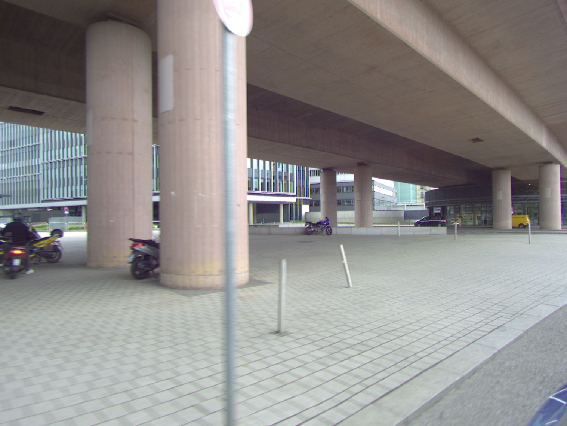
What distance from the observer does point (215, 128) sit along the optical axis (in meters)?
7.58

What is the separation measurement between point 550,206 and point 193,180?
4914 centimetres

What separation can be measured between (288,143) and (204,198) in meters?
25.4

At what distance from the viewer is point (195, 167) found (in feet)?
24.5

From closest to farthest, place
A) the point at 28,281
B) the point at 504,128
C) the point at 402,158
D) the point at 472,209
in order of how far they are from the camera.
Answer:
the point at 28,281 → the point at 504,128 → the point at 402,158 → the point at 472,209

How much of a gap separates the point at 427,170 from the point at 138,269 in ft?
171

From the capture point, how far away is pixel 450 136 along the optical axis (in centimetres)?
3079

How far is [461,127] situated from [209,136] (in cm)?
2551

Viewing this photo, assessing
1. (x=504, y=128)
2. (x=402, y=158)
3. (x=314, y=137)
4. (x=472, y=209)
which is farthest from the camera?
(x=472, y=209)

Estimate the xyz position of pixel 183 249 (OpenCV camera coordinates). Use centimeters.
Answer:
(-204, 72, 745)

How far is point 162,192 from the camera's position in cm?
782

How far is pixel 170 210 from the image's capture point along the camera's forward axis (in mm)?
7597

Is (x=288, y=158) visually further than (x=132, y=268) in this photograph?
Yes

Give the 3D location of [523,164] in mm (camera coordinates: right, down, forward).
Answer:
(30032, -5894, 48343)

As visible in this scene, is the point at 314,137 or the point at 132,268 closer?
the point at 132,268

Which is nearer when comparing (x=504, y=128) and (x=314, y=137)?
(x=504, y=128)

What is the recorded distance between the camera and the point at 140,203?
36.9ft

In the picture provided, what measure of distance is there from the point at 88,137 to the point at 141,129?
1578 mm

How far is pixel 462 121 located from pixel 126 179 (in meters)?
23.3

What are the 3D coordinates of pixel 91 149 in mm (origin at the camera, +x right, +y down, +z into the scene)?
(-5816, -1854, 10888)

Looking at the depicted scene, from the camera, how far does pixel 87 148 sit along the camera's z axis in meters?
11.0

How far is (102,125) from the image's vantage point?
35.4 feet

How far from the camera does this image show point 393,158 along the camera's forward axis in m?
46.1
